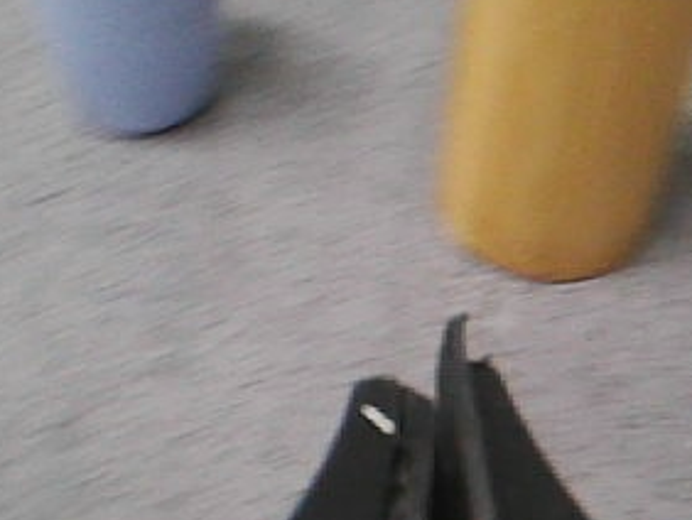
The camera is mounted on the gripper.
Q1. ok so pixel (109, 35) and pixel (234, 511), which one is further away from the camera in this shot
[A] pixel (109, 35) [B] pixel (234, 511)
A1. A

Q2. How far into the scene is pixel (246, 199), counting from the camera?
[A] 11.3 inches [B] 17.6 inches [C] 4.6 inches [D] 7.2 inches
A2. B

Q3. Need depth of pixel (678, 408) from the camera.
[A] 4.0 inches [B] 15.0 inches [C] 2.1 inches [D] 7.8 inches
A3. B

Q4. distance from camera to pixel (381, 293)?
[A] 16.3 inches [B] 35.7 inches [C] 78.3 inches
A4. A

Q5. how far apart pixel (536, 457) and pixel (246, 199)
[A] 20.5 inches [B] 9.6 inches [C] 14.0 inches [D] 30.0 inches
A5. C

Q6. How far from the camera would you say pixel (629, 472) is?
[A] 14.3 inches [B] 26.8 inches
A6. A

